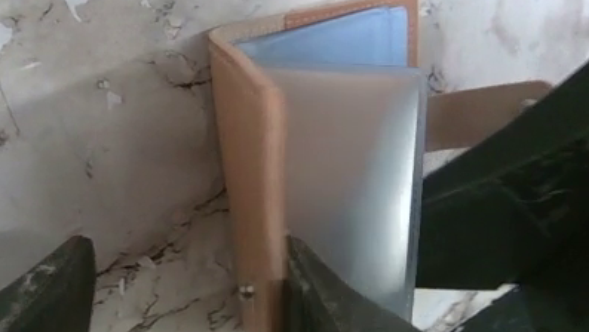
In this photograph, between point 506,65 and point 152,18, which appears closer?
point 152,18

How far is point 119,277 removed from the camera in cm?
17.6

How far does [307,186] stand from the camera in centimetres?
15.0

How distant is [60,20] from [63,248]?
55mm

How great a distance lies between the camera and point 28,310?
92 mm

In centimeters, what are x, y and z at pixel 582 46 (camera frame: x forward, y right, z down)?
(32.3, 13.5, -5.7)

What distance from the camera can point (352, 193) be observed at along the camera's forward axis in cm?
15.3

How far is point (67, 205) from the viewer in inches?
6.28

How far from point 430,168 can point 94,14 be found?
0.152 m

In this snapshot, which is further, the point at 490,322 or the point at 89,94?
the point at 490,322

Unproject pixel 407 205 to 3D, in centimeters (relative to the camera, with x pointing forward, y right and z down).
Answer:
(15.6, 2.6, 0.9)

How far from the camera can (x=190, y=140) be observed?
18.1cm

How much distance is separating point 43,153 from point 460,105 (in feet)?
0.495

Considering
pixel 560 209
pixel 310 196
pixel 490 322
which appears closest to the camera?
pixel 310 196

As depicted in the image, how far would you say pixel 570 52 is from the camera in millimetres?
315

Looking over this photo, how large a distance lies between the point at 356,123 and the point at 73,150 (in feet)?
0.230

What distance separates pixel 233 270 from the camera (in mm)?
205

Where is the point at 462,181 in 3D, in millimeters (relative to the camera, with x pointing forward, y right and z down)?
(164, 40, 4)

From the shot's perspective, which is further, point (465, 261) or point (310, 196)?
point (465, 261)

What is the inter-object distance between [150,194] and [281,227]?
56 mm

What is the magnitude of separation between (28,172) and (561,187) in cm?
13.1

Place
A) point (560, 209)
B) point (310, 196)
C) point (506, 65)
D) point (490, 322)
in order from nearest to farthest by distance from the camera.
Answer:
1. point (310, 196)
2. point (560, 209)
3. point (506, 65)
4. point (490, 322)

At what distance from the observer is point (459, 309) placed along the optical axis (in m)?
0.309
